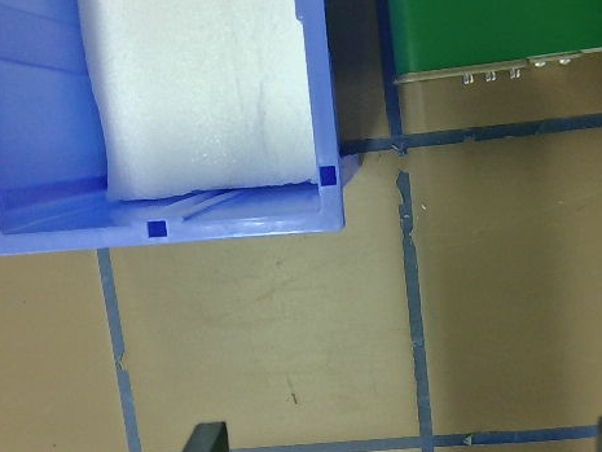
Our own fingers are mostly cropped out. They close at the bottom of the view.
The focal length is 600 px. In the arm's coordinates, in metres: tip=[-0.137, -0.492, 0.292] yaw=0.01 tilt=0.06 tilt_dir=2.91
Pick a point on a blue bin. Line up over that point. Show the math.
Blue bin: at (30, 113)
Spot straight below the gripper: (402, 254)
Gap right in the image ~ -0.222 m
Gap up in the image ~ 0.105 m
Image right, in the arm's axes = (cos(yaw), sin(yaw)) = (cos(0.01), sin(0.01)) = (1.000, 0.010)
Image up, in the arm's axes = (-sin(yaw), cos(yaw)) = (-0.010, 1.000)
Move = gap right * image right + gap up * image up = -0.222 * (1.000, 0.010) + 0.105 * (-0.010, 1.000) = (-0.223, 0.103) m
New position = tip + move = (-0.137, -0.492) + (-0.223, 0.103) = (-0.360, -0.389) m
Length of the move = sqrt((-0.223)**2 + 0.103**2) = 0.246 m
Lined up to begin with (within 0.02 m)? 0.246 >= 0.02, so no
